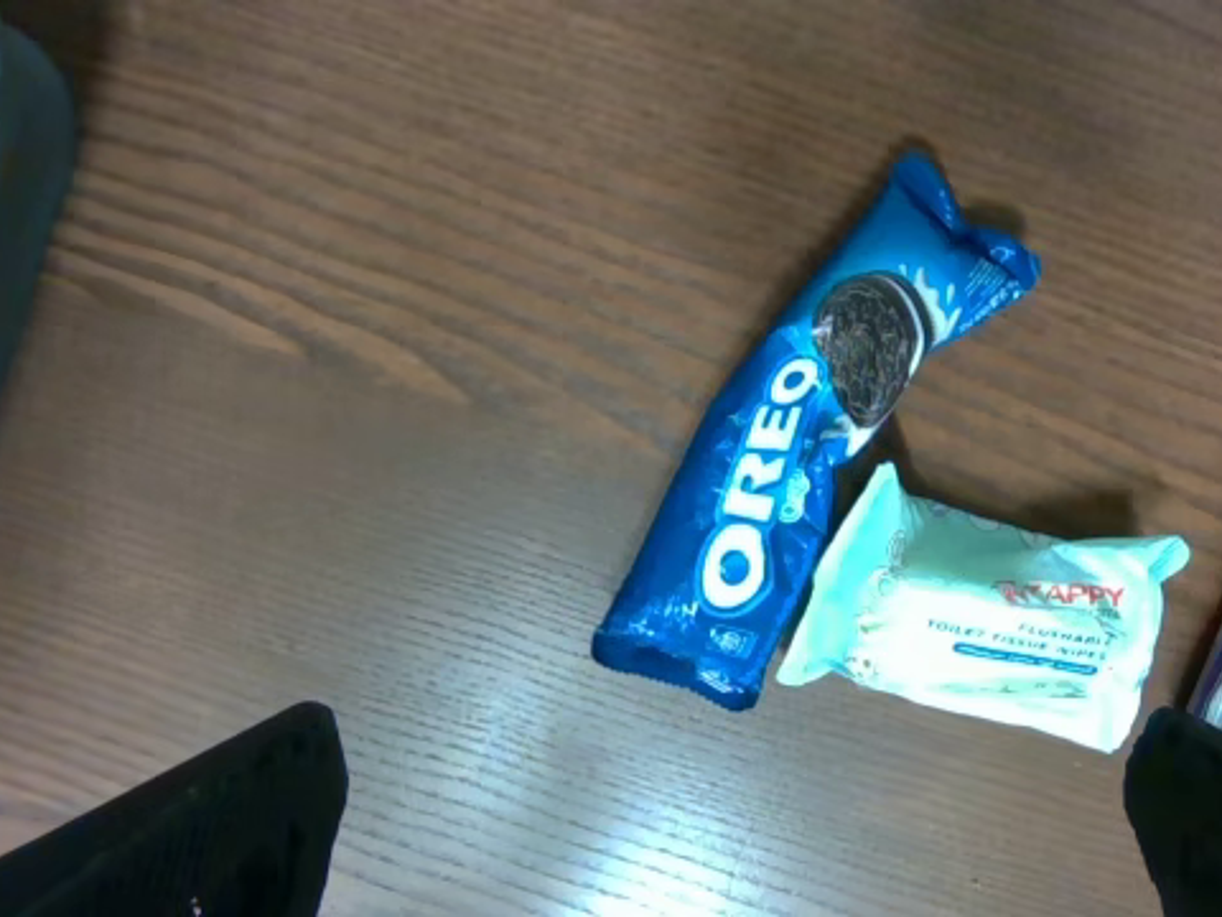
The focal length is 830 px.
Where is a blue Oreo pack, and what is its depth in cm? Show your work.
Location: (925, 271)
Edges: (652, 675), (960, 213)
Apparent size = √((960 − 652)² + (675 − 213)²) = 555 px
Actual size ≈ 18.7 cm
Distance from the camera = focal length × actual size ÷ apparent size = 830 × 18.7 ÷ 555 = 28.0 cm
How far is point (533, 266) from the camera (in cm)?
28.9
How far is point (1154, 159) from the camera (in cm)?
29.1
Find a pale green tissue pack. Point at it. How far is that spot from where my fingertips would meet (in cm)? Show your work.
Where the fingertips would meet: at (725, 753), depth ≈ 9.5 cm
Pale green tissue pack: at (989, 620), depth ≈ 26.2 cm
Forward = object depth − fingertip depth = 26.2 − 9.5 = 16.7 cm
Right of the fingertips ≈ 8.2 cm
Down from the fingertips ≈ 1.7 cm
Total distance = √(forward² + right² + down²) = √(16.7² + 8.2² + 1.7²) = 18.7 cm
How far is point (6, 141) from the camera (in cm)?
24.3
